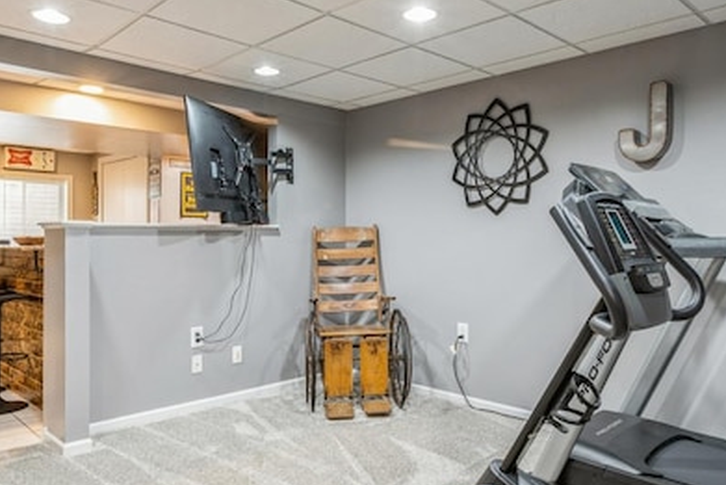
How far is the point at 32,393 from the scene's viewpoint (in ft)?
13.6

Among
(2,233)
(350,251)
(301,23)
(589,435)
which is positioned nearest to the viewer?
(589,435)

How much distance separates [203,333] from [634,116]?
9.71ft

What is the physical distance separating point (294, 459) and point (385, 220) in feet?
7.16

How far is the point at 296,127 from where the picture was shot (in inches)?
188

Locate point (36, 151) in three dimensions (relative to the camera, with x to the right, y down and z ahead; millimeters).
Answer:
(-3586, -982, 6730)

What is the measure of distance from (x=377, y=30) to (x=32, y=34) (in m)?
1.81

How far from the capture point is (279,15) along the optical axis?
299cm

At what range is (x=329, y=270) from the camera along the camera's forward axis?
4.60 m

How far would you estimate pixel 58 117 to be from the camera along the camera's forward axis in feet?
13.5

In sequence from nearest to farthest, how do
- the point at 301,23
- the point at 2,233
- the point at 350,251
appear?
the point at 301,23
the point at 350,251
the point at 2,233

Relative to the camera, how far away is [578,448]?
2455 millimetres

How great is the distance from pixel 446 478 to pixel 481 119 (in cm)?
237

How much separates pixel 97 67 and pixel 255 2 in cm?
138

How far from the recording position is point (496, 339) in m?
4.05

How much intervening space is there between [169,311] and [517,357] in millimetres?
2283

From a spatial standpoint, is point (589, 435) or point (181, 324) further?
point (181, 324)

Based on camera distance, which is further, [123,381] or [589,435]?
[123,381]

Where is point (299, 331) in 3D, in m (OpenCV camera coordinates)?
(-0.50, 0.71, 4.73)

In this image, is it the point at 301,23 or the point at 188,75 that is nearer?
the point at 301,23

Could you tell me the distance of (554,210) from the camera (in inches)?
64.3

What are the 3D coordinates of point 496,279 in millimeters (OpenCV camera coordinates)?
(892, 256, 4073)

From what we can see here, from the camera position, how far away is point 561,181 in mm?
3771
